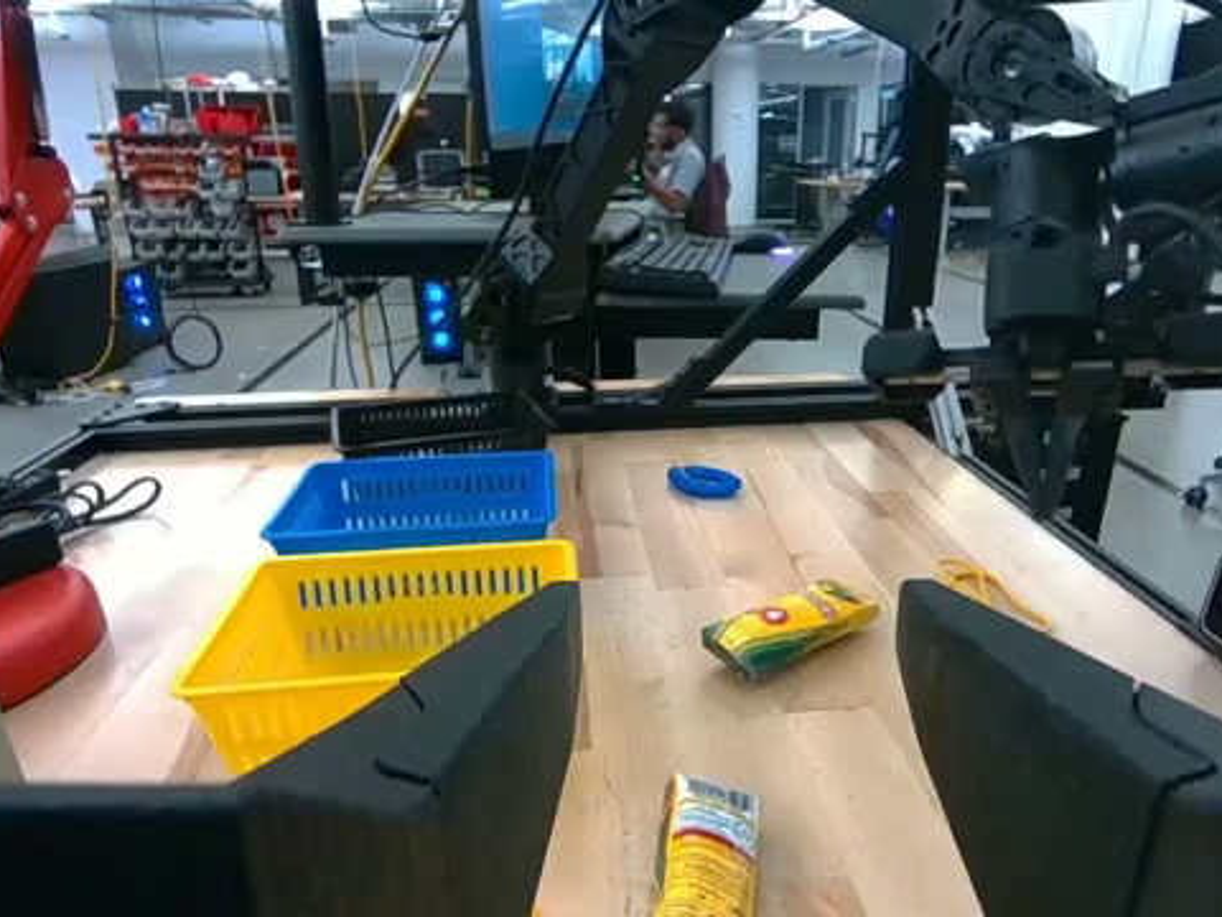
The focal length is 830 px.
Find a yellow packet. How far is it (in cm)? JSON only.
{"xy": [711, 813], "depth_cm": 28.7}
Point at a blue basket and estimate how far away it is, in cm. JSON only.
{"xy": [367, 505], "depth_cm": 53.2}
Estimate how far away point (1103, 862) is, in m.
0.066
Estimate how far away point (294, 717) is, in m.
0.305
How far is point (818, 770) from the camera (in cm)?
34.1
